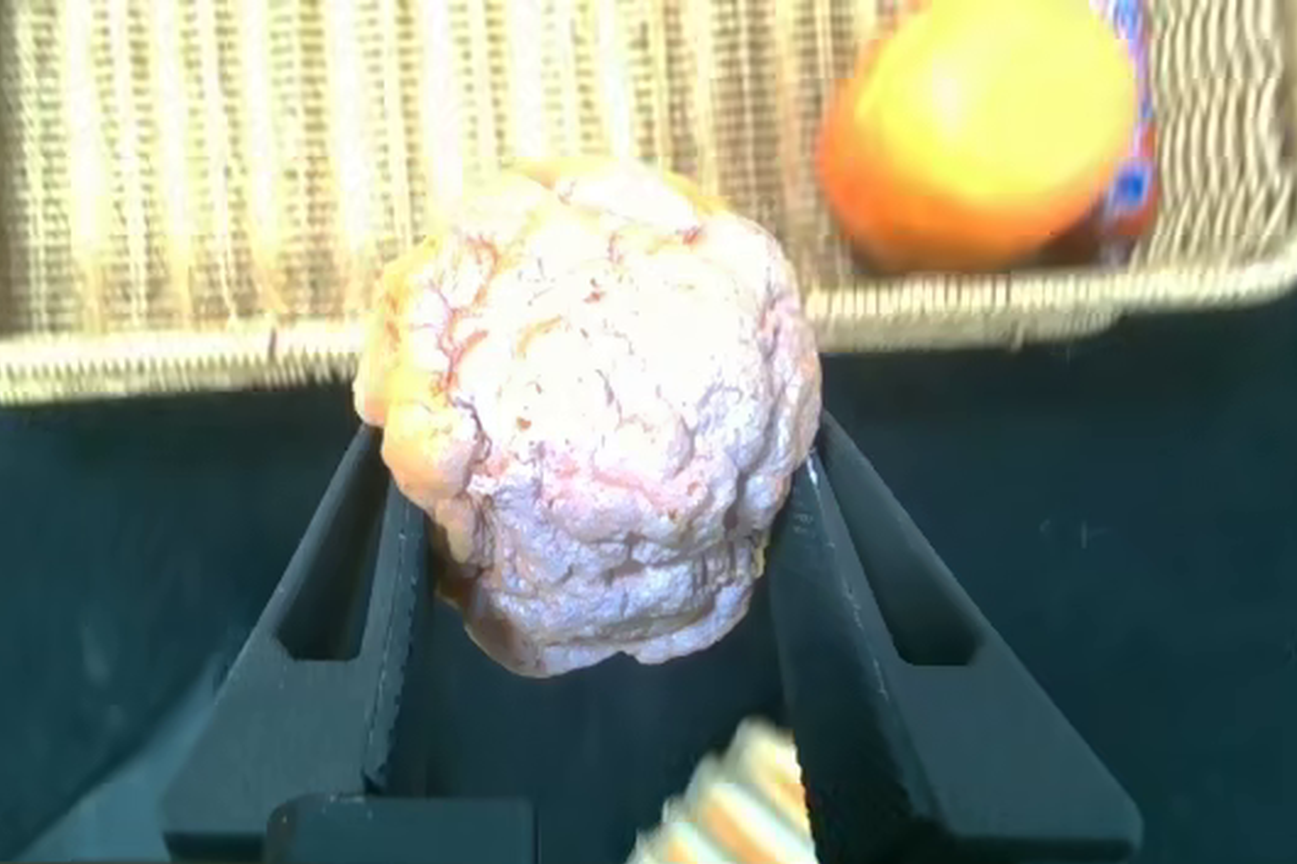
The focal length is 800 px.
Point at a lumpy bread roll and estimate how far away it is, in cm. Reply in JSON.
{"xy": [586, 378], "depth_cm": 7.7}
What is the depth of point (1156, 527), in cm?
25.2
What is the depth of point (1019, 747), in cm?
6.7
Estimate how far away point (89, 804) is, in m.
0.23
